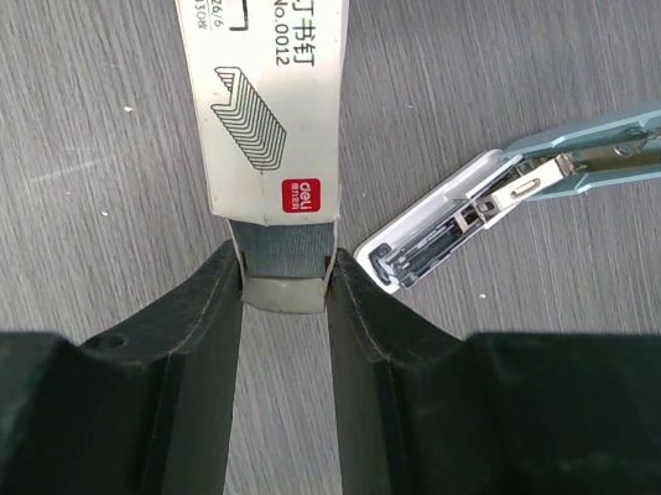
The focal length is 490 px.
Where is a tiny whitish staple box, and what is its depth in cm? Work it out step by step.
Position in the image: (263, 36)
Edge pixels: (194, 100), (339, 95)
Size in pixels = sqrt((339 - 194)**2 + (100 - 95)**2) = 145 px
Real size ~ 2.9 cm
Depth = focal length * real size / size in pixels = 490 * 2.9 / 145 = 9.8 cm
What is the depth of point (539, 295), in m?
0.28
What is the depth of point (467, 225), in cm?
23.7
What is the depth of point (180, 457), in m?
0.07
